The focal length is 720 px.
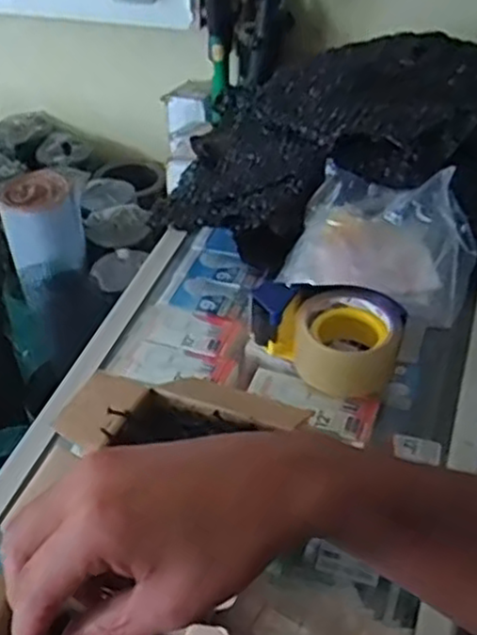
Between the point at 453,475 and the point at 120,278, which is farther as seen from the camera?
the point at 120,278

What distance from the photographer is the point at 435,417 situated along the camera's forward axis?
869 mm

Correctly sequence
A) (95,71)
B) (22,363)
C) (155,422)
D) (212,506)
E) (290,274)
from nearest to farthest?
(212,506) → (155,422) → (290,274) → (22,363) → (95,71)

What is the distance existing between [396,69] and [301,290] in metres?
0.417

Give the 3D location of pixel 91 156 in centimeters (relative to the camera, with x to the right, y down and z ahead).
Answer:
(-30.2, -32.0, 150.8)

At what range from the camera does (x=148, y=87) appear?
58.45 inches

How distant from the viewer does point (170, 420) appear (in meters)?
0.566

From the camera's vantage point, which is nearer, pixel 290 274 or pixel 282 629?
pixel 282 629

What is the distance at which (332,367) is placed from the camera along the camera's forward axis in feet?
2.215

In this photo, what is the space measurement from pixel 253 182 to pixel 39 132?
2.391 ft

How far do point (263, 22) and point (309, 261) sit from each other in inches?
21.78

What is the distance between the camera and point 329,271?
2.494 ft

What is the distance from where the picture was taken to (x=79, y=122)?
5.455ft

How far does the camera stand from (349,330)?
2.354ft

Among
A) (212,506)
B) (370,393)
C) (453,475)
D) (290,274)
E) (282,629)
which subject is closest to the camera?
(212,506)

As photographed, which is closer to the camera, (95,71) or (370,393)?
(370,393)

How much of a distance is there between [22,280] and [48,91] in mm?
651

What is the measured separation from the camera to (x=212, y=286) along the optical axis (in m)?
0.917

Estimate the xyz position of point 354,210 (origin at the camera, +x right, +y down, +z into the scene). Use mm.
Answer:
(125, -113, 832)

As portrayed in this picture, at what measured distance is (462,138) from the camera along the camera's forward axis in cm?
84.9

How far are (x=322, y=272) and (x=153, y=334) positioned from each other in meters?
0.186

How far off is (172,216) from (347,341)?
11.78 inches

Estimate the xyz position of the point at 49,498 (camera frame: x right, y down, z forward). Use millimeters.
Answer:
(-83, 80, 303)
